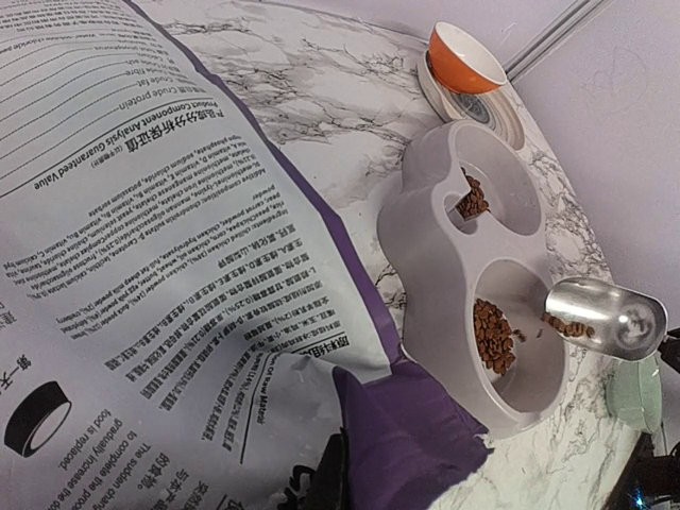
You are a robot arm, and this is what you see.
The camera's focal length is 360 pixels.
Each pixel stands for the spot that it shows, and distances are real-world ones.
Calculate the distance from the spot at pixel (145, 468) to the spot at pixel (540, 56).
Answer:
83.4 cm.
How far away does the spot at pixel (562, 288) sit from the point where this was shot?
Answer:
25.3 cm.
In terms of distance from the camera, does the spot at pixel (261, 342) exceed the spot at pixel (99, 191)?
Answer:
Yes.
